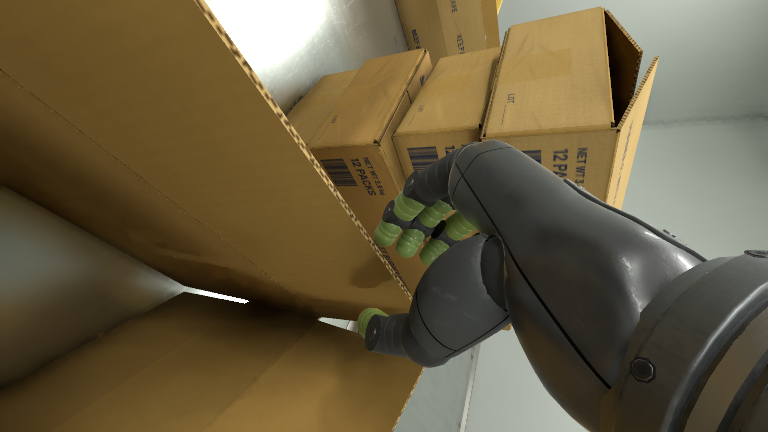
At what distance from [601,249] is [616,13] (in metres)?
3.041

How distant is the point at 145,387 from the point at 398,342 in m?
0.213

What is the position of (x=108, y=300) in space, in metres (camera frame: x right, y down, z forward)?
(-0.261, 0.080, 0.314)

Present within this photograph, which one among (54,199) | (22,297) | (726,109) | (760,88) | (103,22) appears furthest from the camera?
(726,109)

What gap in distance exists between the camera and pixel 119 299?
0.322 m

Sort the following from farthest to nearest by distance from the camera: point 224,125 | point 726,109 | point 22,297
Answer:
point 726,109, point 22,297, point 224,125

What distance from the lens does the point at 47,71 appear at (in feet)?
0.366

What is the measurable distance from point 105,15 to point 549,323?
135 millimetres

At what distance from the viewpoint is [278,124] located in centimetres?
10.7

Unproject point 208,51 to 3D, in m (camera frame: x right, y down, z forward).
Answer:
(-0.048, -0.045, 0.090)

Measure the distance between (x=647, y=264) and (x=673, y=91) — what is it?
3381 mm

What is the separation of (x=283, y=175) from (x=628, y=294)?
0.369ft

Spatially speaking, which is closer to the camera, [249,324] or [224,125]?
[224,125]

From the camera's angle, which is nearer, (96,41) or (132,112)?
(96,41)

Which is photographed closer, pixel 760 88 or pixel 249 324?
pixel 249 324

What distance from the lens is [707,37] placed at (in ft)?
7.259

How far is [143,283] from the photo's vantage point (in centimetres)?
34.0

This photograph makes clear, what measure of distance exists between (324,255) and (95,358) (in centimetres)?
24.7

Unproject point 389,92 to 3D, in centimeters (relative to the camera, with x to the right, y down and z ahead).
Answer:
(0.7, -15.1, 40.6)

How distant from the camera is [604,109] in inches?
10.09

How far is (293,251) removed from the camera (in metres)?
0.187

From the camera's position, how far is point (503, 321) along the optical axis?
0.322 ft

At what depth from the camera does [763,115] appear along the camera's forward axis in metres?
2.429
